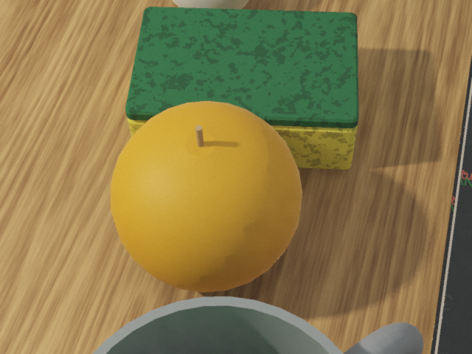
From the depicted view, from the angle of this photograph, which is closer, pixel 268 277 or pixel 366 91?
pixel 268 277

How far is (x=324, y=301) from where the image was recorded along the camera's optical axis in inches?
13.35

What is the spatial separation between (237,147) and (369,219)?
0.092m

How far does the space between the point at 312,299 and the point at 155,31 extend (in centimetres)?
14.5

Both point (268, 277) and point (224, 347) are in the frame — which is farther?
point (268, 277)

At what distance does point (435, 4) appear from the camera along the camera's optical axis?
1.428 feet

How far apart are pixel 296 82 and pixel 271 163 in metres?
0.067

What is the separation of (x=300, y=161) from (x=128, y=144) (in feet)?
0.301

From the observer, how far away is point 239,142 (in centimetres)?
30.0

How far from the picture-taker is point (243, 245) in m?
0.296

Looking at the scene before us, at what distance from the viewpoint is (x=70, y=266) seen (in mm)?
352

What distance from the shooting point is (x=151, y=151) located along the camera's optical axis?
0.987 ft

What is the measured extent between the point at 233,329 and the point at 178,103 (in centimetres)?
13.3

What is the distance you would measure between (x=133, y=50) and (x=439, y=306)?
0.675 ft

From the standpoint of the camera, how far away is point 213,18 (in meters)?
0.381

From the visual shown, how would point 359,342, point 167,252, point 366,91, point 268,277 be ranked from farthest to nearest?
point 366,91, point 268,277, point 167,252, point 359,342

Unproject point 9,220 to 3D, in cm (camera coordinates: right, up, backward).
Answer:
(-10.4, -2.0, -36.6)

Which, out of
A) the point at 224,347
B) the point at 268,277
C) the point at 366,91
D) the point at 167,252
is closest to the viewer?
the point at 224,347

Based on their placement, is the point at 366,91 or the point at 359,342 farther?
the point at 366,91

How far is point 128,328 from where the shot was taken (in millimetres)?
231

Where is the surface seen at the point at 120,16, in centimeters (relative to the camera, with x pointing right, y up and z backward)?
(-6.3, 8.8, -43.8)

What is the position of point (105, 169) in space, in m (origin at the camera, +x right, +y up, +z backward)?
(-0.062, 0.003, -0.381)

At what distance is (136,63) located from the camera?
1.201ft
